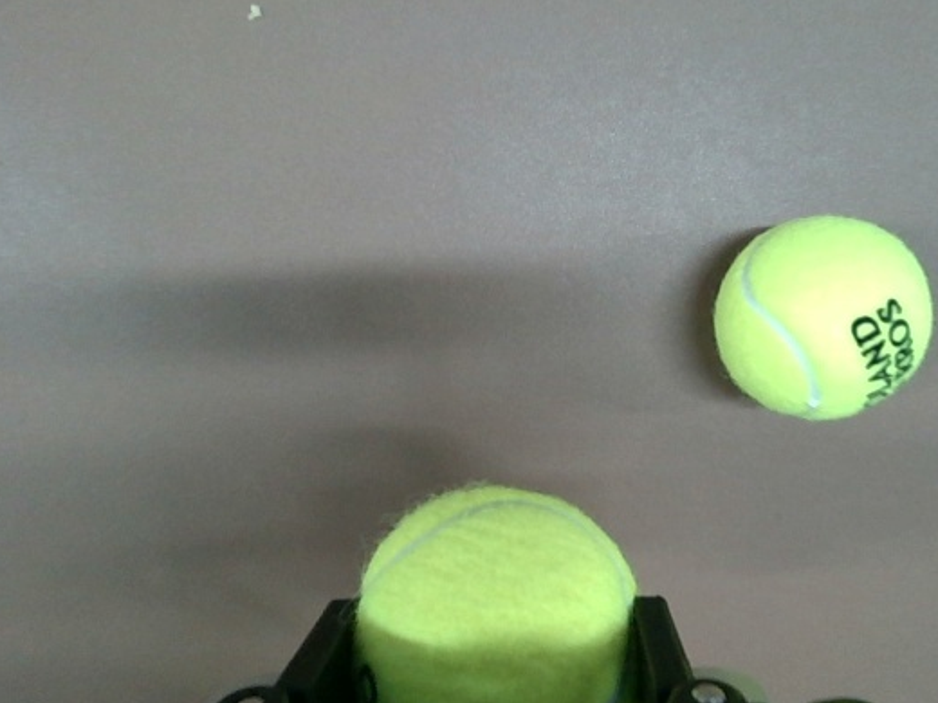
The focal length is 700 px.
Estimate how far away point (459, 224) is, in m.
0.255
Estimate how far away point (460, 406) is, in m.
0.268
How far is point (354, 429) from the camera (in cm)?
26.9
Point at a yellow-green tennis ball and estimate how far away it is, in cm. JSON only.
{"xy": [496, 696], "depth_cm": 12.5}
